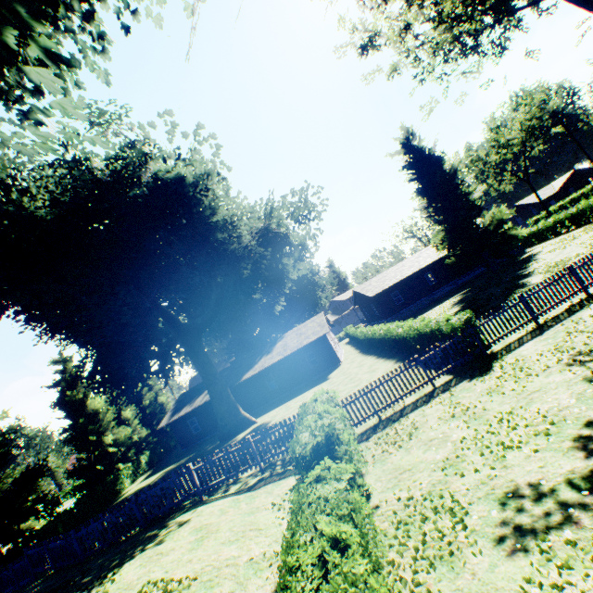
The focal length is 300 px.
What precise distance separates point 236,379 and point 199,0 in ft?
97.4

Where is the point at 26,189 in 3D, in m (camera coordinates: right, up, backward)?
(-13.74, 5.45, -15.09)

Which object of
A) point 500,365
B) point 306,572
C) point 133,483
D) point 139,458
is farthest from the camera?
point 139,458

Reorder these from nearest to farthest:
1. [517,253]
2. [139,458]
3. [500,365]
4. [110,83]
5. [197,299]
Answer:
1. [110,83]
2. [500,365]
3. [197,299]
4. [139,458]
5. [517,253]

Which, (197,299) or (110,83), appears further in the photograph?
(197,299)

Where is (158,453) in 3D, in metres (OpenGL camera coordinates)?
(-17.11, -19.53, -36.88)

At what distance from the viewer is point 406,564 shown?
5133 mm

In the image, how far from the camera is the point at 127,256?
19.2 metres

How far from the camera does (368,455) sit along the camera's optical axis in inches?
373

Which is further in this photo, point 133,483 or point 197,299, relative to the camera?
point 133,483

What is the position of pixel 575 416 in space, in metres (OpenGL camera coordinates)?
(5.88, -2.53, -6.25)

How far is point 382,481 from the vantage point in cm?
777

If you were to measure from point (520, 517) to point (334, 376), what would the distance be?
70.7ft

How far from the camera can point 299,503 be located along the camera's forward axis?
5.46 m

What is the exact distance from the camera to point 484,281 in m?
31.2

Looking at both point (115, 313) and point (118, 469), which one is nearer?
point (115, 313)

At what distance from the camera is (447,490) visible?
246 inches

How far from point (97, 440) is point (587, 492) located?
39307 millimetres

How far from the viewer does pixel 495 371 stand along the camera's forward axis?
10242mm

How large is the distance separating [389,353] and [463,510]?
1746cm

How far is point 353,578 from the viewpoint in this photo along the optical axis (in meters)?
3.27

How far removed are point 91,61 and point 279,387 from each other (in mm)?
29393

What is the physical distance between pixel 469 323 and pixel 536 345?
2219 millimetres
